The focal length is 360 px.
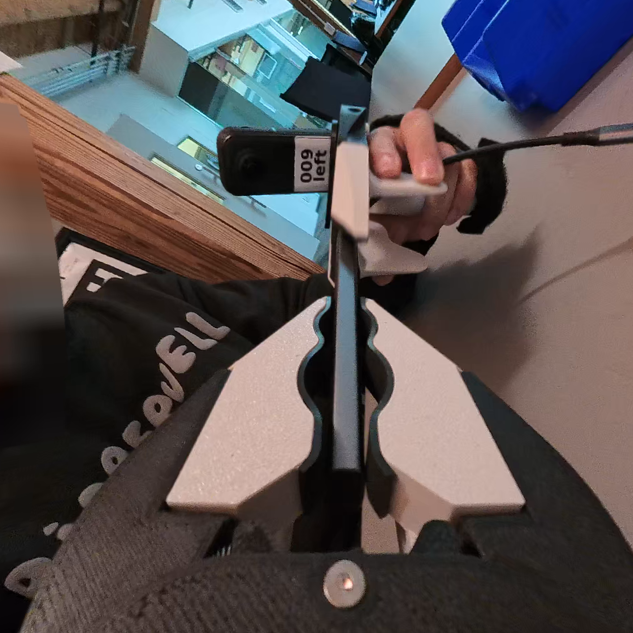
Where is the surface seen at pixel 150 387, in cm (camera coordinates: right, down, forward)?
(-17.3, 7.6, 39.6)

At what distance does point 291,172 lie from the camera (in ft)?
0.918

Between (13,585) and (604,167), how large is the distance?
1.676 feet

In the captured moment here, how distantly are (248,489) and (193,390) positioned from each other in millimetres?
352

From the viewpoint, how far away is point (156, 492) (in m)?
0.066

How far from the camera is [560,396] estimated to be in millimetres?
192

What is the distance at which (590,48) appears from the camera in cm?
29.1

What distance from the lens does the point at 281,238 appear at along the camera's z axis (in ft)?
14.187

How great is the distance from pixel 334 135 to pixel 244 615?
0.846 feet

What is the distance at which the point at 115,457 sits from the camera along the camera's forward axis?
1.147ft

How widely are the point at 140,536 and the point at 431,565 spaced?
46 mm

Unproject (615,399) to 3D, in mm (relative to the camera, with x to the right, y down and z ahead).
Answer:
(150, 42, 167)

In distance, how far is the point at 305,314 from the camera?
11.9 centimetres

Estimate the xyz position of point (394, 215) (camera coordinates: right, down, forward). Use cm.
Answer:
(5.4, -6.7, 24.2)

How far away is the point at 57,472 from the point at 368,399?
28.3cm

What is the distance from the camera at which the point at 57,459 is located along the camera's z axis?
13.03 inches

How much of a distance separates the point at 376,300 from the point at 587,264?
194 mm

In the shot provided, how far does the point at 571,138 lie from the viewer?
7.95 inches
